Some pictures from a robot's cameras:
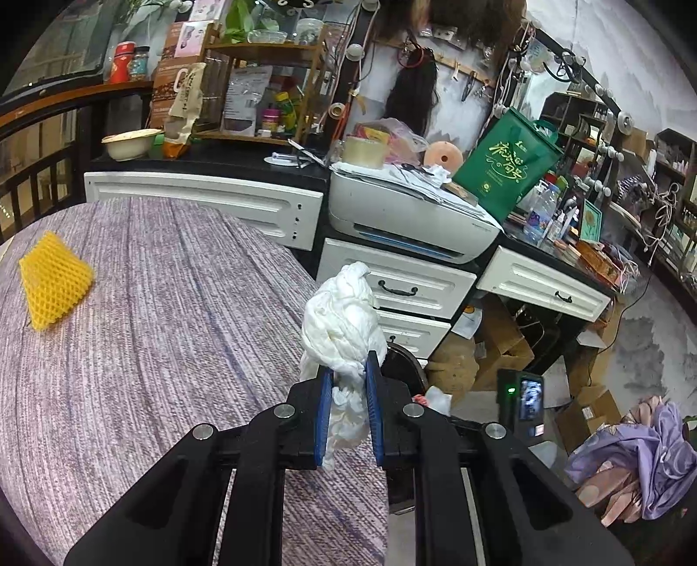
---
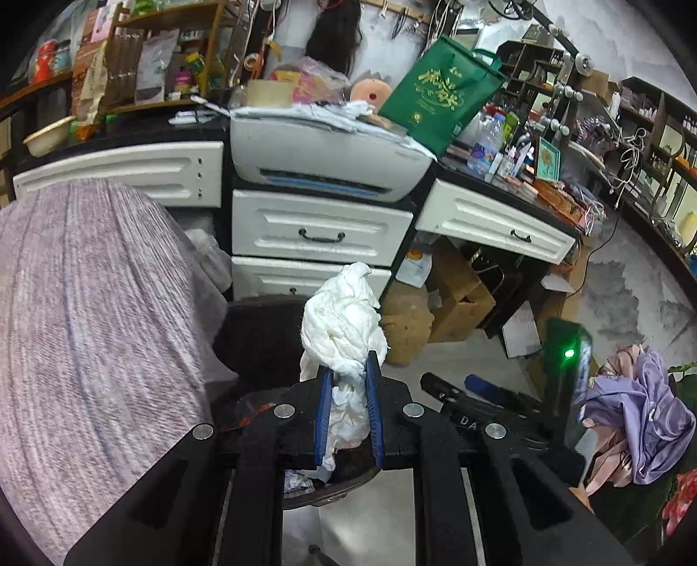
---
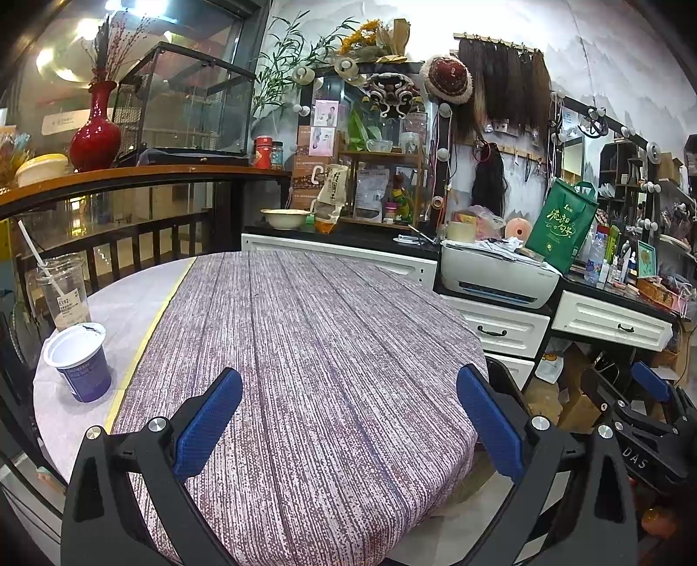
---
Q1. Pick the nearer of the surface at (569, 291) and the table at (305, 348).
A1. Of the surface at (569, 291) and the table at (305, 348), the lower depth value goes to the table at (305, 348).

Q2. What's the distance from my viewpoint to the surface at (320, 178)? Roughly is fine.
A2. The range from the camera to the surface at (320, 178) is 1124 mm.

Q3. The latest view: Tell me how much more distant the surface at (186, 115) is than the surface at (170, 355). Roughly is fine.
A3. From the camera, the surface at (186, 115) is more distant than the surface at (170, 355) by 619 mm.

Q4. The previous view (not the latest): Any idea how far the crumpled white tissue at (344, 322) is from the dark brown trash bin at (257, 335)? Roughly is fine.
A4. The distance of the crumpled white tissue at (344, 322) from the dark brown trash bin at (257, 335) is about 349 mm.

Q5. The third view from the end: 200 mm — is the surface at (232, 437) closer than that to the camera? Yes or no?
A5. yes

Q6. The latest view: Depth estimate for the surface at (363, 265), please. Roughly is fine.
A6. Judging by eye, the surface at (363, 265) is 716 mm from the camera.

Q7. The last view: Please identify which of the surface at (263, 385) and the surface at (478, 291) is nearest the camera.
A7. The surface at (263, 385) and the surface at (478, 291) differ in depth, and the closer of them is the surface at (263, 385).

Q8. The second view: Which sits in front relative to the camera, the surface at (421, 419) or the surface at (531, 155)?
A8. Comparing how far the surface at (421, 419) and the surface at (531, 155) are from the camera, the nearer is the surface at (421, 419).

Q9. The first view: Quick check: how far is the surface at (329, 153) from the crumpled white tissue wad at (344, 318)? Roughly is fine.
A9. The actual distance between the surface at (329, 153) and the crumpled white tissue wad at (344, 318) is close to 548 mm.

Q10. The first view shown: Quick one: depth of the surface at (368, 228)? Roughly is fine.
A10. From where the picture was taken, the surface at (368, 228) is about 602 mm away.

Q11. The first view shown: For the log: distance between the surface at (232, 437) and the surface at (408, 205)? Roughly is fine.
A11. In the real scene, the surface at (232, 437) and the surface at (408, 205) are separated by 531 mm, point to point.

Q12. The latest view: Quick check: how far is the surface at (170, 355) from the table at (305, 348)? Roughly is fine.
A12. The Euclidean distance from the surface at (170, 355) to the table at (305, 348) measures 177 mm.

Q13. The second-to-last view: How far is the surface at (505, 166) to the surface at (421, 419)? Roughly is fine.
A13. The surface at (421, 419) lies at a distance from the surface at (505, 166) of about 926 mm.

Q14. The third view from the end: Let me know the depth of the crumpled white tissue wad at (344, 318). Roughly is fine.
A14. The estimated depth of the crumpled white tissue wad at (344, 318) from the camera is 123 mm.

